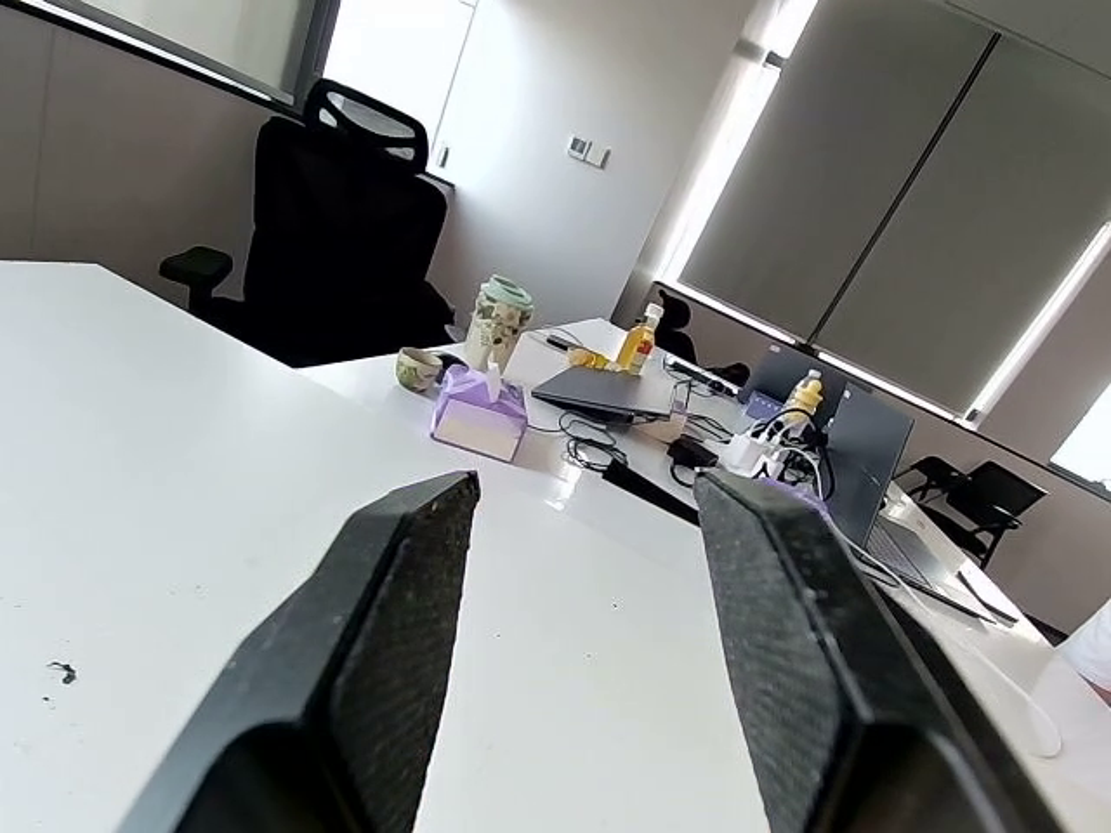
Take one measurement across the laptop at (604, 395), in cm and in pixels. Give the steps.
True size ~ 23.7 cm
Edge pixels: (534, 389), (670, 402)
Size in the image = sqrt((670 - 534)**2 + (402 - 389)**2) = 137 px
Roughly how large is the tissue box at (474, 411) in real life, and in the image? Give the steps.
True size ~ 10.0 cm
Edge pixels: (438, 400), (526, 427)
Size in the image = sqrt((526 - 438)**2 + (427 - 400)**2) = 92 px
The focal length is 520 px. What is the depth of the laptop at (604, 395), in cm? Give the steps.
Distance = focal length * true size / size in the image = 520 * 23.7 / 137 = 90.0 cm
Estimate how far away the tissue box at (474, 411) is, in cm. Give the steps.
Distance = focal length * true size / size in the image = 520 * 10.0 / 92 = 56.5 cm
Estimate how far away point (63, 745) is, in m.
0.207
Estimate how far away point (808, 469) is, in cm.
92.0
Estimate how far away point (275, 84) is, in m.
1.467
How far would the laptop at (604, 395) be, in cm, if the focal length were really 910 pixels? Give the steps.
Distance = focal length * true size / size in the image = 910 * 23.7 / 137 = 157.4 cm
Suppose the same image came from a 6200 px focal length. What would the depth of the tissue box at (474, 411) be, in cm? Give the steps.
Distance = focal length * true size / size in the image = 6200 * 10.0 / 92 = 673.9 cm
